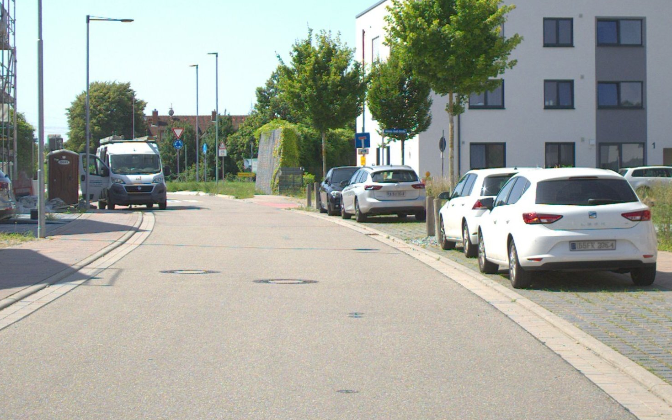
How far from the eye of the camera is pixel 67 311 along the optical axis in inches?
621

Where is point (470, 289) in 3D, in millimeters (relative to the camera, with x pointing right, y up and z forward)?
(1661, -978, 19435)

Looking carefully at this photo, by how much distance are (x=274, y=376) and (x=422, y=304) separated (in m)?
6.06

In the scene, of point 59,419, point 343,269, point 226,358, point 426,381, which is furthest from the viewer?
point 343,269

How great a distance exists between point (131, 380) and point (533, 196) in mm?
8797

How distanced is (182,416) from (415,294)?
9523 millimetres

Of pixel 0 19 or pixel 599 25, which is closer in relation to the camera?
pixel 0 19

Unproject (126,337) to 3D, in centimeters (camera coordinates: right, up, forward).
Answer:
(-182, -110, 1357)

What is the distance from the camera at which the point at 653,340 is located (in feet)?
45.3

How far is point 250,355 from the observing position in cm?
1252

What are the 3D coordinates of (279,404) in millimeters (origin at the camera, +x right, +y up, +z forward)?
(-365, -1240, 10072)

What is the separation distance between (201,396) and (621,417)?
2742mm

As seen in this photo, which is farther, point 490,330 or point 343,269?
point 343,269

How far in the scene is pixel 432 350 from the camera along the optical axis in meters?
13.2

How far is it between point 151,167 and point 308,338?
41.8 meters

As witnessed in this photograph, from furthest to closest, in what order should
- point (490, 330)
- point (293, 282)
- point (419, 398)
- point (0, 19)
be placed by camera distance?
point (0, 19)
point (293, 282)
point (490, 330)
point (419, 398)

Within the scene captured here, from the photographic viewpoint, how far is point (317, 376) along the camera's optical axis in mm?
11386

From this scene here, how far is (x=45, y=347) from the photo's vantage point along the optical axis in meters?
12.8

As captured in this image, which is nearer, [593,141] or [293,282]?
[293,282]

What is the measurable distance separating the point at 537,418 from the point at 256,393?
77.6 inches

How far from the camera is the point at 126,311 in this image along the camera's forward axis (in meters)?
16.0

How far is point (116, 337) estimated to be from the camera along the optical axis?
538 inches

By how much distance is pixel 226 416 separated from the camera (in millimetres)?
9475
